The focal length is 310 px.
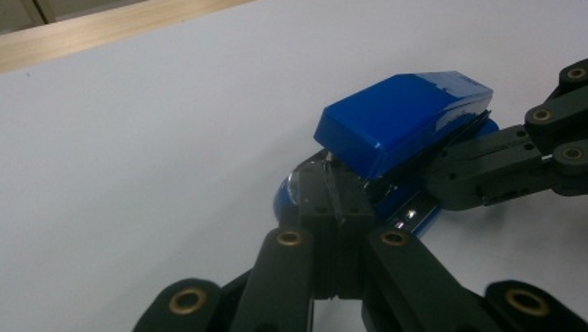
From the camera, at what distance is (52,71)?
19.2 cm

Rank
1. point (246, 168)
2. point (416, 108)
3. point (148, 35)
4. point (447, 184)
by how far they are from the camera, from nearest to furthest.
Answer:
1. point (416, 108)
2. point (447, 184)
3. point (246, 168)
4. point (148, 35)

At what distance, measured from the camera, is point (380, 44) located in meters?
0.249

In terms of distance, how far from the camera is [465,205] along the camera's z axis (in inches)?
4.93

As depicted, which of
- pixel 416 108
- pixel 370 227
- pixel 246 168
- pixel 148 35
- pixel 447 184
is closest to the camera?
pixel 370 227

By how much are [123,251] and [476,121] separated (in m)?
0.166

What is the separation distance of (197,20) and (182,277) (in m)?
0.208

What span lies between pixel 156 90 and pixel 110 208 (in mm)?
85

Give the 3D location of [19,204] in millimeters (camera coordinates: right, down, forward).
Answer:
(-117, 16, 132)

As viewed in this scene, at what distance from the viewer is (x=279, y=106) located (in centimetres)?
18.9

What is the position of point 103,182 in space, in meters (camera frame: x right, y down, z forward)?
(-0.087, 0.008, 0.143)

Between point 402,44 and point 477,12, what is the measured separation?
12.0cm

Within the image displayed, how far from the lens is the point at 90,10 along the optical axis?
1.134m

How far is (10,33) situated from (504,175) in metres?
0.357

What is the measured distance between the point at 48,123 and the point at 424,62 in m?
0.245

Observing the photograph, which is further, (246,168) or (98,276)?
(246,168)

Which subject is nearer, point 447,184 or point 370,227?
point 370,227

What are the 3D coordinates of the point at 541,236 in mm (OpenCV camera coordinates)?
(113, 32, 143)

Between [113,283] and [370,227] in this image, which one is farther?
[113,283]

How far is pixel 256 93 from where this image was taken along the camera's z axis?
0.195m

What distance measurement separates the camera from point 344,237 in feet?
0.206

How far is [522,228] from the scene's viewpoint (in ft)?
0.474

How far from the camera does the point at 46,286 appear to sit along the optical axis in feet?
0.366
